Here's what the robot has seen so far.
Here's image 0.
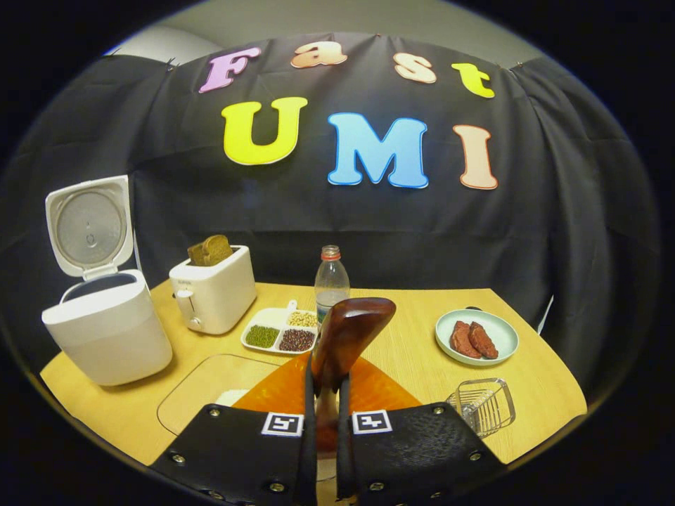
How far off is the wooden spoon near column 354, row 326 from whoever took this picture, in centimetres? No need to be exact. 8
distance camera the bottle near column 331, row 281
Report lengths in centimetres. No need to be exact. 37
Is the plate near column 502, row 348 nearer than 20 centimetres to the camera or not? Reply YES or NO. NO
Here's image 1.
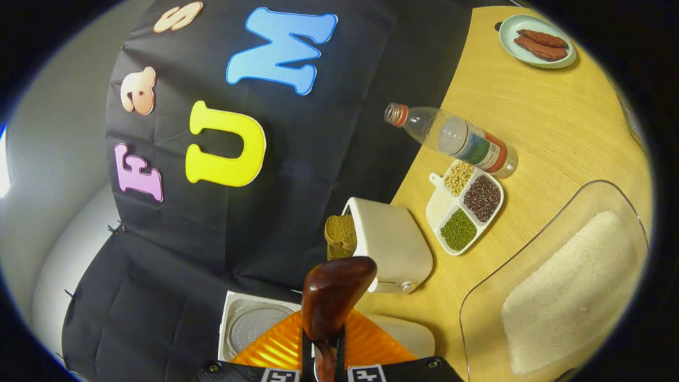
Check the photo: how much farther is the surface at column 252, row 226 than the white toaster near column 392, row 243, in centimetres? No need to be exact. 45
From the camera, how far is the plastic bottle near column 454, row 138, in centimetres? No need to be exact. 26
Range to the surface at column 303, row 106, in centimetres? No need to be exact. 63
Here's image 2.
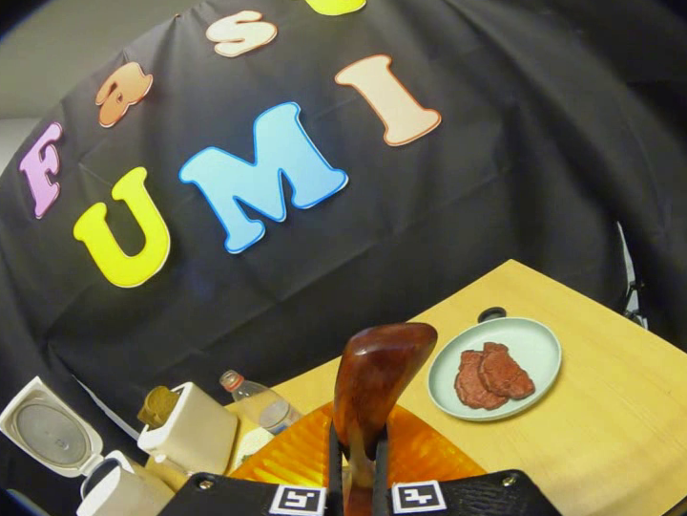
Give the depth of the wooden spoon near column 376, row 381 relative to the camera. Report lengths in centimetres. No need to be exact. 8
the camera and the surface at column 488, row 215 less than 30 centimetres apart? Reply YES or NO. NO
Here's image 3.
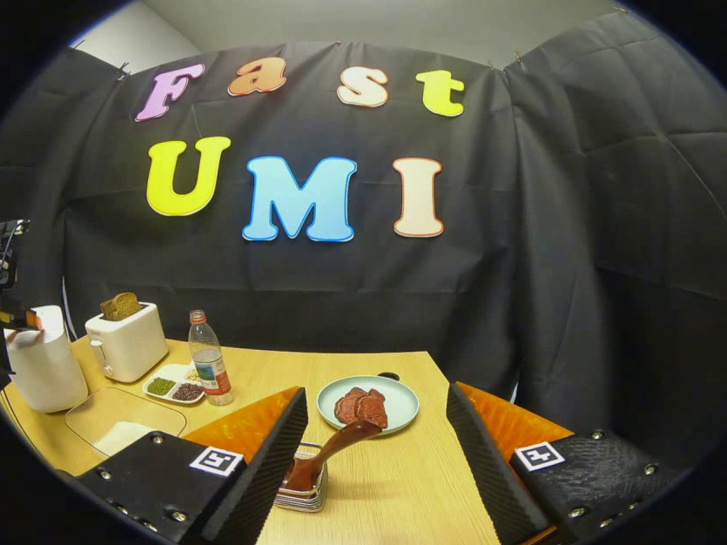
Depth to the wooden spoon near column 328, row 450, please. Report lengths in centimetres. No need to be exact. 23
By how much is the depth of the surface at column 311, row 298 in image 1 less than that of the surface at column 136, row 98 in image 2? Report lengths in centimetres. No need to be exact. 56
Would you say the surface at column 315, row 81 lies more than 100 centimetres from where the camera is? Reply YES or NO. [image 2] NO
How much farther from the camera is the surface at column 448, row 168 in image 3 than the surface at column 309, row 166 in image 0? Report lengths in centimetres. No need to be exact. 14
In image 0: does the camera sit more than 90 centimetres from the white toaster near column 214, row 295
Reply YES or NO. NO
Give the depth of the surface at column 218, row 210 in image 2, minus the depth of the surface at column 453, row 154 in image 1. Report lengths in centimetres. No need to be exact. 45
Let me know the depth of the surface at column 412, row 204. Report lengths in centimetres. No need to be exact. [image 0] 73
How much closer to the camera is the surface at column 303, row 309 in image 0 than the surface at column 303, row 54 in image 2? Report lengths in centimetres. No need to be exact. 9
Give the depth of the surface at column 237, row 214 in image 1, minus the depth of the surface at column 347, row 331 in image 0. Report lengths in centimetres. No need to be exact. 74
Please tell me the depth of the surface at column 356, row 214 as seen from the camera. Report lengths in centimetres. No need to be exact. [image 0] 76
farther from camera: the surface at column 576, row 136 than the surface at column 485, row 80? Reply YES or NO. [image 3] NO
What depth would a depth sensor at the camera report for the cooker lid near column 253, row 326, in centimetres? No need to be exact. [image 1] 39
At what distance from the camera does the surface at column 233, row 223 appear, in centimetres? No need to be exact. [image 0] 79
